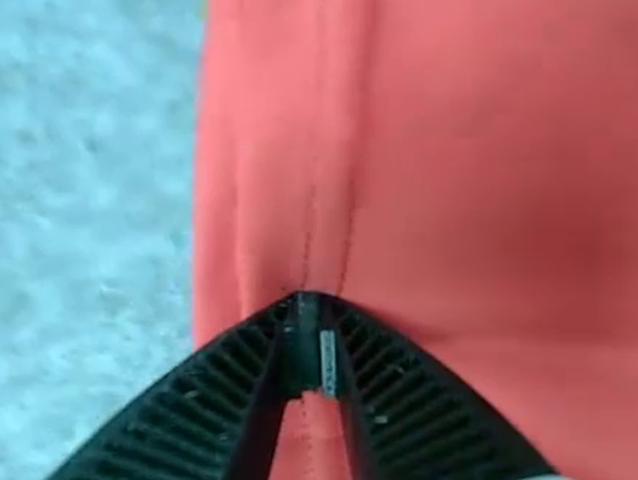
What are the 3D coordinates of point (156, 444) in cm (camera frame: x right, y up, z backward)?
(-2.2, -2.7, -9.2)

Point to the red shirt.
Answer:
(530, 149)

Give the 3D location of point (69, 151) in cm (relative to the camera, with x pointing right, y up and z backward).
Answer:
(-4.5, 1.6, -12.1)

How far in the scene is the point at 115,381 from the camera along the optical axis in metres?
0.14

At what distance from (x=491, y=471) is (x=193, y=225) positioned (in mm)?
69

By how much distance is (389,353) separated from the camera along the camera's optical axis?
10.9cm

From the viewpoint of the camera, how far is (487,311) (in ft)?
0.43

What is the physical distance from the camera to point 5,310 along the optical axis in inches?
5.39

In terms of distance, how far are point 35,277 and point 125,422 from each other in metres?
0.05

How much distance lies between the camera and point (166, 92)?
116mm

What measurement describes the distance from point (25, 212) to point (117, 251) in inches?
0.71

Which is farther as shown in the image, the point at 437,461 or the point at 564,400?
the point at 564,400

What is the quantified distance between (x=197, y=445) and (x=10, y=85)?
70mm

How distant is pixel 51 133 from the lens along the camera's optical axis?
4.72 inches

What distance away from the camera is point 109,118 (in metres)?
0.12

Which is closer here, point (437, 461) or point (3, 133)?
point (437, 461)

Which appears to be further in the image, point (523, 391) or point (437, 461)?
point (523, 391)

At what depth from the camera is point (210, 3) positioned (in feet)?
0.35
